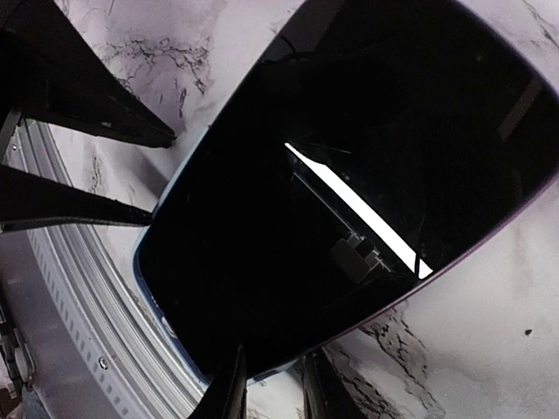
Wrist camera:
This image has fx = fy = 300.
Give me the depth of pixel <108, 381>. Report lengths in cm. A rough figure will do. 18 centimeters.
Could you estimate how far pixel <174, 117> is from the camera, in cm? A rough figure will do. 12 centimeters.
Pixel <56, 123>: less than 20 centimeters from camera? Yes.
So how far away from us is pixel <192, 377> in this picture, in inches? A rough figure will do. 5 inches.
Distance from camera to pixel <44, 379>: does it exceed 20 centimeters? Yes.
